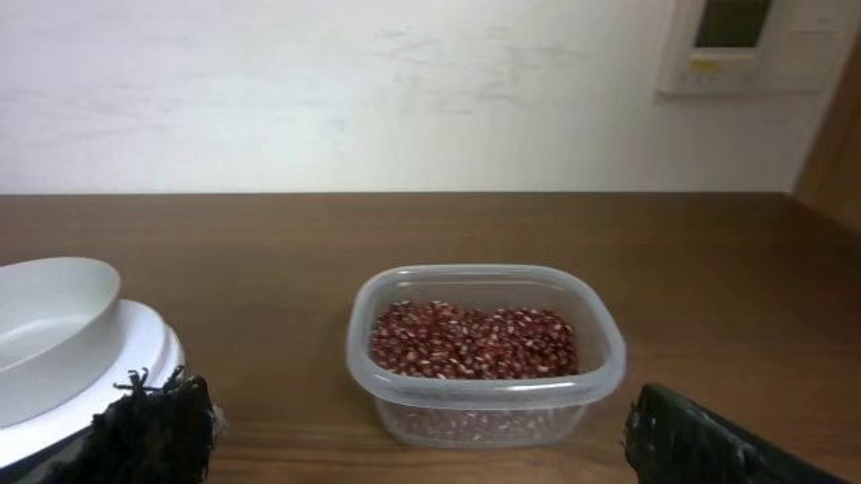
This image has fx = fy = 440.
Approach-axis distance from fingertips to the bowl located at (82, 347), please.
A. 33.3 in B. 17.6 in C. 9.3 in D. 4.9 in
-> D. 4.9 in
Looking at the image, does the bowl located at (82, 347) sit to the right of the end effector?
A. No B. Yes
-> A. No
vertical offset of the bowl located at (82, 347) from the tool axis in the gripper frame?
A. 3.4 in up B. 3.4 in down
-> B. 3.4 in down
